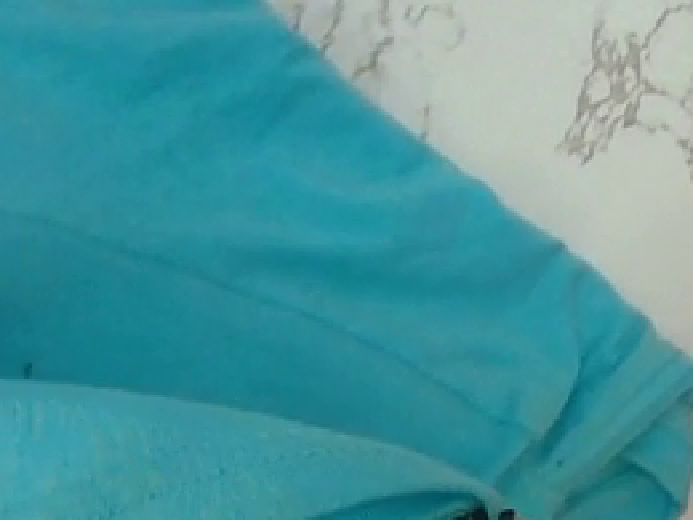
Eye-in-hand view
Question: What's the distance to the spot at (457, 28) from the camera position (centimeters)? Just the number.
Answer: 33.2

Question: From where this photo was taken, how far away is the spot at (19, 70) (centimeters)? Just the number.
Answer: 28.5

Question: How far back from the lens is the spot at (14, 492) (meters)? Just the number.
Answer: 0.199

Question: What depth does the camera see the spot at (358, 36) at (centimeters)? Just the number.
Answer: 32.1

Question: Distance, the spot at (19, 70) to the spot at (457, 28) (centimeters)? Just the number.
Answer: 12.7

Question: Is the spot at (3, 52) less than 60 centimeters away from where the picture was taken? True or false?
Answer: true

